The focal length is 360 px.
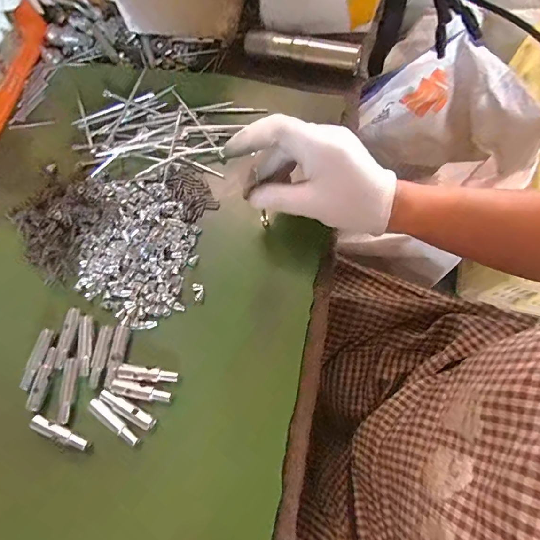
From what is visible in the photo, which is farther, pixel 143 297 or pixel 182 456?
pixel 143 297

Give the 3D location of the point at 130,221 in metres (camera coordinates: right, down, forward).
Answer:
(-0.131, -0.046, 0.338)

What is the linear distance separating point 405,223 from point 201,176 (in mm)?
197

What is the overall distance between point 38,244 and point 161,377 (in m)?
0.175

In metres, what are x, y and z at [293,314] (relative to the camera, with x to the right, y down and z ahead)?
(0.021, 0.040, 0.322)

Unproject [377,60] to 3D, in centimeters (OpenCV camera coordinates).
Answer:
(15.9, -31.0, 52.8)

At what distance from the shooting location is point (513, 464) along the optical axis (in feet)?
0.644

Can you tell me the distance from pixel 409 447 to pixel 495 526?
122 millimetres

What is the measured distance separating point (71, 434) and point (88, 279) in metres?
0.131

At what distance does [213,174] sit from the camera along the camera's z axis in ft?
1.160

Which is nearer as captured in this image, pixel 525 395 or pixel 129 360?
pixel 525 395

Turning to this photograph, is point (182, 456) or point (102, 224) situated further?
point (102, 224)

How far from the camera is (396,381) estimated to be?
15.89 inches

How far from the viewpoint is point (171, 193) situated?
347mm

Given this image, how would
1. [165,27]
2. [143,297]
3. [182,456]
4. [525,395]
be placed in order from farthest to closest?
1. [165,27]
2. [143,297]
3. [182,456]
4. [525,395]

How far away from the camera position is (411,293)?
1.421 ft

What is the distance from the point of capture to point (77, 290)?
328 mm

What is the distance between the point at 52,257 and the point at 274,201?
21.6cm

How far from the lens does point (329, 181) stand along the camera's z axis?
0.877 ft

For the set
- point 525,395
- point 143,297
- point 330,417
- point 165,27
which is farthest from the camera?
point 330,417

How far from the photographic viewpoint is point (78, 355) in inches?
12.10

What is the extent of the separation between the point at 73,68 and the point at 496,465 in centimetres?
53.1

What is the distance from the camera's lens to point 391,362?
1.326 ft
